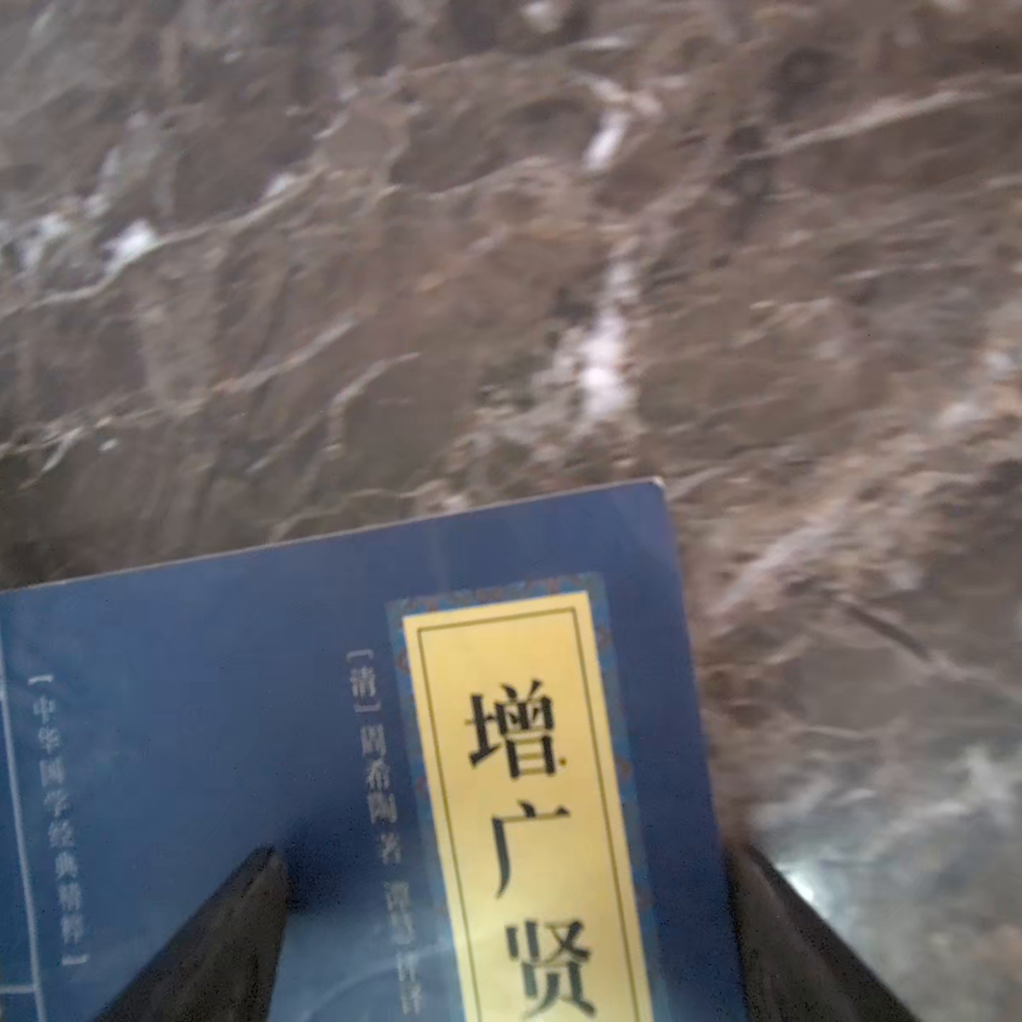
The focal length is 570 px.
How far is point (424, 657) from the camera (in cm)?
9.3
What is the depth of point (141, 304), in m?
0.12
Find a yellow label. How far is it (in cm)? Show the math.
Location: (531, 801)
Edges: (436, 833), (619, 804)
Span in pixels = √((619 − 436)² + (833 − 804)²) = 185 px
Real span ≈ 2.9 cm
Depth = focal length × real span ÷ span in pixels = 570 × 2.9 ÷ 185 = 8.9 cm
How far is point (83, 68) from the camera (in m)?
0.12
